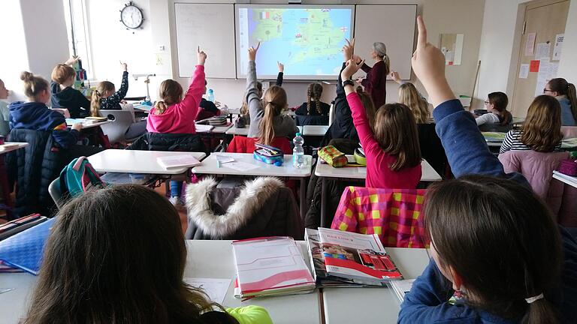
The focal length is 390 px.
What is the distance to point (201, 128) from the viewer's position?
443 centimetres

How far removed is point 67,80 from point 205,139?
6.30 feet

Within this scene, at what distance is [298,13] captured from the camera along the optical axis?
698cm

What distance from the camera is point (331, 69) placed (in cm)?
728

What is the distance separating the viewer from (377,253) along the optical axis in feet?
4.92

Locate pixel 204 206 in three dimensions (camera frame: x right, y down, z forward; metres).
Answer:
(-0.37, 0.20, 1.71)

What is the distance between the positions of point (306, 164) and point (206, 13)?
5.13 m

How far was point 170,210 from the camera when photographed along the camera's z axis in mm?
826

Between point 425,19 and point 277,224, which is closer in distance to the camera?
point 277,224

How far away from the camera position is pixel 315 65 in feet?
23.9

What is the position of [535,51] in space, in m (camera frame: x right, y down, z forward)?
(3.52, -1.58, 5.51)

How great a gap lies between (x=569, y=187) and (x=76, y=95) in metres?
5.31

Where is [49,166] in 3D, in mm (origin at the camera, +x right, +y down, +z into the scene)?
(-2014, 41, 3264)

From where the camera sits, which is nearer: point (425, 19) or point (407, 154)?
point (407, 154)

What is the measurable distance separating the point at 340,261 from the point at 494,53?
21.2ft

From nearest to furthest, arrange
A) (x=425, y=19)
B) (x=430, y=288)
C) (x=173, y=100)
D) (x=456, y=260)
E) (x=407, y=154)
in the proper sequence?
(x=456, y=260)
(x=430, y=288)
(x=407, y=154)
(x=173, y=100)
(x=425, y=19)

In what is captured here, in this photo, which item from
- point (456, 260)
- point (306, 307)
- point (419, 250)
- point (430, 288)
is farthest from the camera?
point (419, 250)

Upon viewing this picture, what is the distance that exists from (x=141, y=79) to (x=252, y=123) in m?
5.12

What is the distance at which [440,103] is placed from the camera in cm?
104

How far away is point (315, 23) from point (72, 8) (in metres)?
4.55

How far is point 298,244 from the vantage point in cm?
158

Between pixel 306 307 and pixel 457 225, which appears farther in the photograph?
pixel 306 307

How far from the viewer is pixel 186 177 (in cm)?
353
